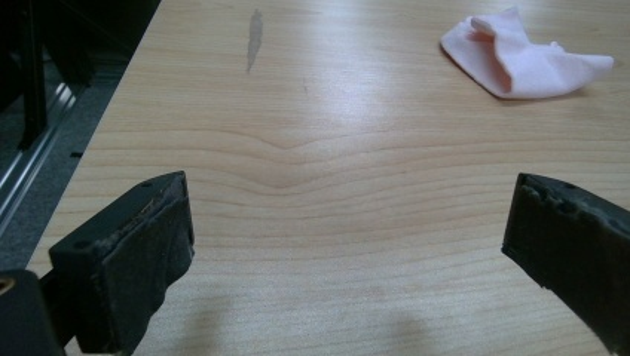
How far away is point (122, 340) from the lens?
0.062 m

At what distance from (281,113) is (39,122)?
125.5 centimetres

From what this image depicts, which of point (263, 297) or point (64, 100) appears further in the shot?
point (64, 100)

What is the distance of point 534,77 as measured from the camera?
8.20 inches

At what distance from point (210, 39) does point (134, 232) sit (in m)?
0.193

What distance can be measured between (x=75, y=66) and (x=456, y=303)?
148.5 centimetres

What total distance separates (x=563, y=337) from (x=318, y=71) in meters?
0.180

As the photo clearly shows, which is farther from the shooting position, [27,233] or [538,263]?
[27,233]

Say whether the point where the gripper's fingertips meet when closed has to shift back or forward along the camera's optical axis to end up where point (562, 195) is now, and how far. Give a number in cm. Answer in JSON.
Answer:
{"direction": "back", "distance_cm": 4.3}

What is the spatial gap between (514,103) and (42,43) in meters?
1.386

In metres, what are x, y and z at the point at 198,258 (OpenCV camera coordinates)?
(-0.044, 0.030, 0.120)

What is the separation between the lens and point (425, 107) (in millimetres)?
196

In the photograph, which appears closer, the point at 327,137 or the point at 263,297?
the point at 263,297

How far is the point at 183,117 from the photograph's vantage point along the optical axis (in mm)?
167

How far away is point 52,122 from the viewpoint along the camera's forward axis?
1108mm

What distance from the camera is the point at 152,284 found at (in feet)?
0.233

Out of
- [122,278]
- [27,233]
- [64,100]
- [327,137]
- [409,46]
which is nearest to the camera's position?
[122,278]

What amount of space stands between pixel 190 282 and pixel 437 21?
0.285 metres

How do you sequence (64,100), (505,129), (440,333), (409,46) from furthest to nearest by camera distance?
1. (64,100)
2. (409,46)
3. (505,129)
4. (440,333)

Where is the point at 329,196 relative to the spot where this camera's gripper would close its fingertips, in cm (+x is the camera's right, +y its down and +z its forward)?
(-0.3, 0.1, 3.1)

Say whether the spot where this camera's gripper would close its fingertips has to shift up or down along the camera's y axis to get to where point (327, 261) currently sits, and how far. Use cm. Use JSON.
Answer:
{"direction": "down", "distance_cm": 2.5}

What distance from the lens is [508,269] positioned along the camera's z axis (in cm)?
13.1

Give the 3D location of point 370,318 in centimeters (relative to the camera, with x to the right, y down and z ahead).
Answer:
(1.9, 4.9, 11.3)

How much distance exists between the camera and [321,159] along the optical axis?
159 mm

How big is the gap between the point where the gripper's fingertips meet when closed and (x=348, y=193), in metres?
0.034

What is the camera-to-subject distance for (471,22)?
22.8 cm

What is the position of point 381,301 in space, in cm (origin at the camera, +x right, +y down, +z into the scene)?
(2.4, 4.5, 11.7)
